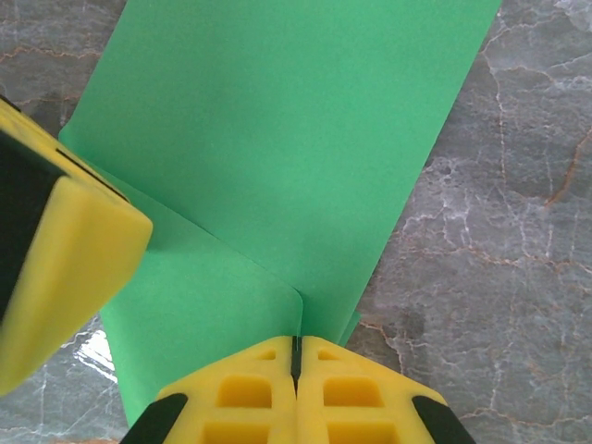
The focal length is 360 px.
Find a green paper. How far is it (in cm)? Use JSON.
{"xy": [280, 122], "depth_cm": 9.6}
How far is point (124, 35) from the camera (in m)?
0.102
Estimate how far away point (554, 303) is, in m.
0.092
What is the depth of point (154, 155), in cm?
9.9
